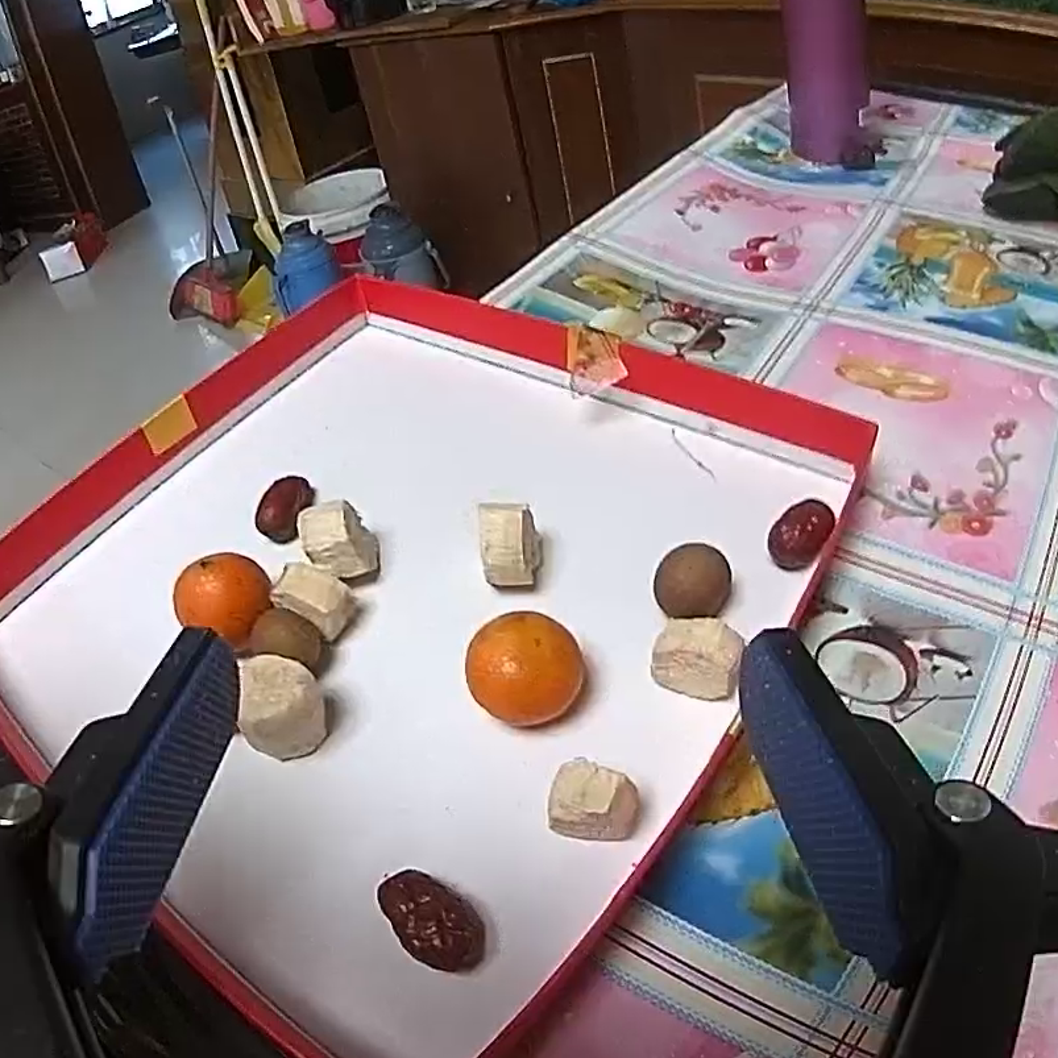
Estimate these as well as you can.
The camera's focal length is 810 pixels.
the orange at 523,656 physical width = 3.2 centimeters.
point-to-point distance the brown round fruit at 692,585–the orange at 523,656 = 5.8 centimeters.
